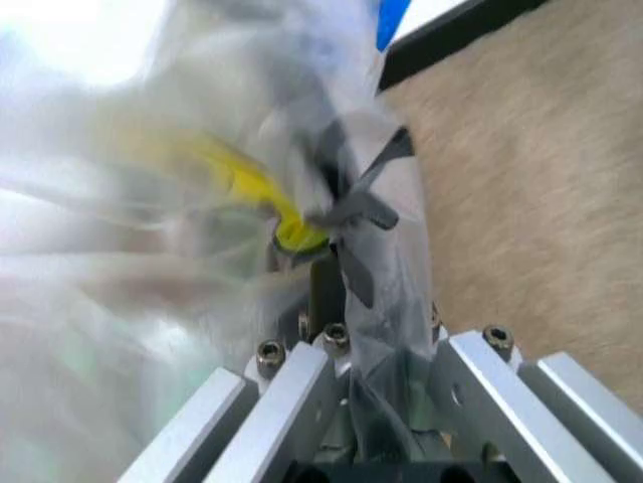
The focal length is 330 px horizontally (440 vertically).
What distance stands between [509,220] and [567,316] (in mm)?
88

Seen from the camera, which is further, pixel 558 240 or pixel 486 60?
pixel 486 60

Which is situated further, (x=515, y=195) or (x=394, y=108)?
(x=394, y=108)

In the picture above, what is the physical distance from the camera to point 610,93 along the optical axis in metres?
0.34

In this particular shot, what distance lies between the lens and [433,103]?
0.42 metres

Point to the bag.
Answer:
[372,253]

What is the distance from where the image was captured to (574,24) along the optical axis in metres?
0.38

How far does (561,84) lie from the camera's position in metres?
0.36

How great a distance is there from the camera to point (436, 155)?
0.40 m

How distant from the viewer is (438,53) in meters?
0.43

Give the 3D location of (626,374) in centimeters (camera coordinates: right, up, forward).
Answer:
(25.6, -8.0, 26.9)

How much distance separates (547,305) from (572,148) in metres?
0.13

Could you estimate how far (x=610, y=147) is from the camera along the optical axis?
32.6 centimetres

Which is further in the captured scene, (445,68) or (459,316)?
(445,68)

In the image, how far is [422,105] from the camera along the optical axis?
431 mm

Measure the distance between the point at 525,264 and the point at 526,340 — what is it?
58mm

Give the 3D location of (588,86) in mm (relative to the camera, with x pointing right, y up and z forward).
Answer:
(295, 131, 353)

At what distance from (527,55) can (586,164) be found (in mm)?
127
